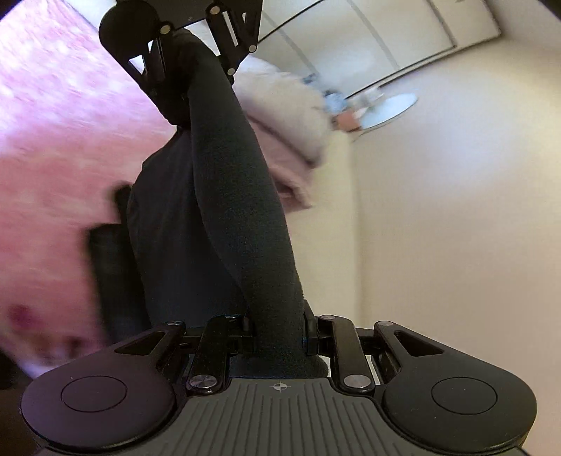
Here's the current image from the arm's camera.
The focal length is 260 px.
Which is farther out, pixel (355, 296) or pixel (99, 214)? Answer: pixel (355, 296)
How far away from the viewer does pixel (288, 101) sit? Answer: ~82.6 centimetres
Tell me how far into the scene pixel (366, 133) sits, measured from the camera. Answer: ~138.0 centimetres
